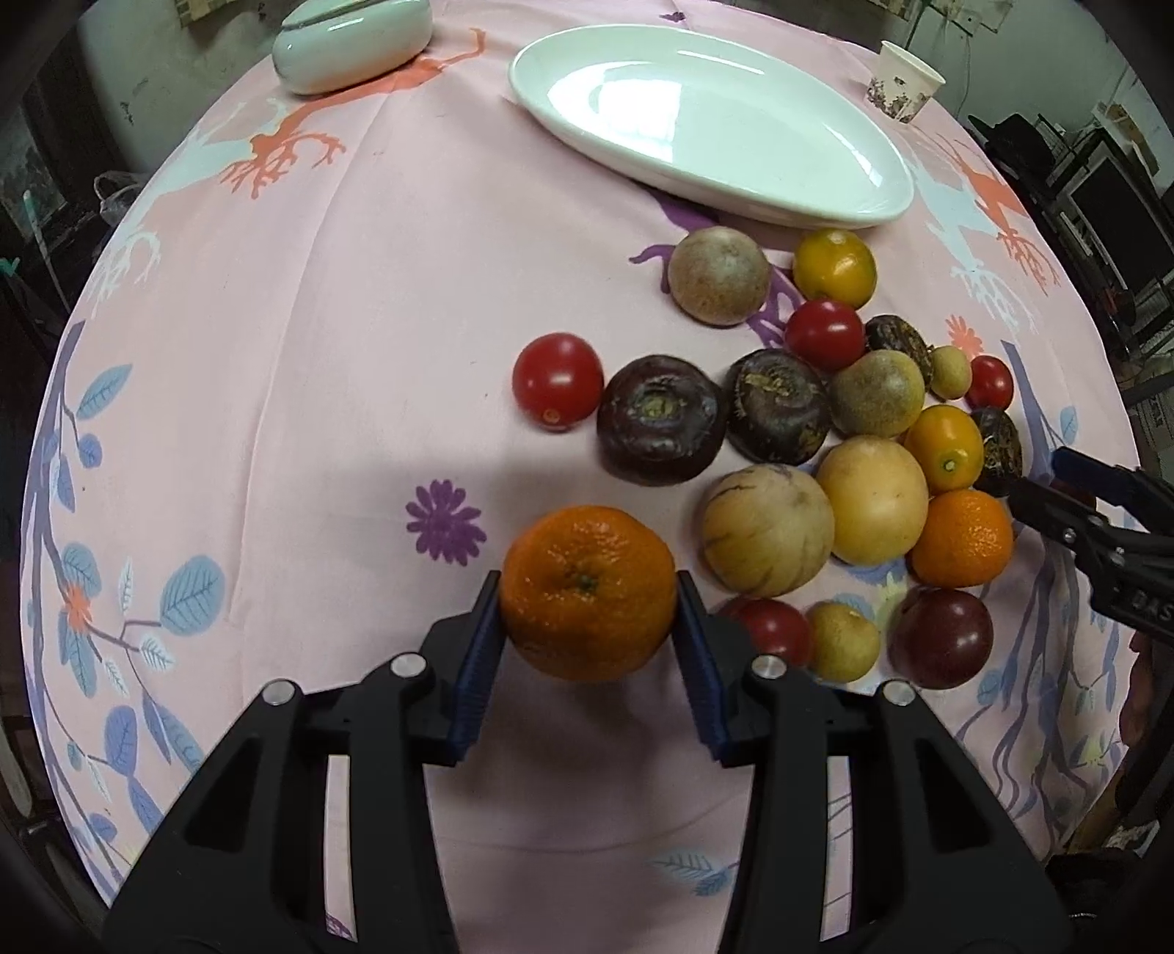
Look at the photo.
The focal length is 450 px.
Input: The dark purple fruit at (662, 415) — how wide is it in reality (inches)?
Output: 1.6 inches
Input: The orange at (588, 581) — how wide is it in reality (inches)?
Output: 1.6 inches
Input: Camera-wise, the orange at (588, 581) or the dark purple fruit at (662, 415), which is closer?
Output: the orange
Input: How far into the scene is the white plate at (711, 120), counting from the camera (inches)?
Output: 8.5 inches
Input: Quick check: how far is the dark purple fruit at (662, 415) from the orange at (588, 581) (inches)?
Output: 2.4 inches
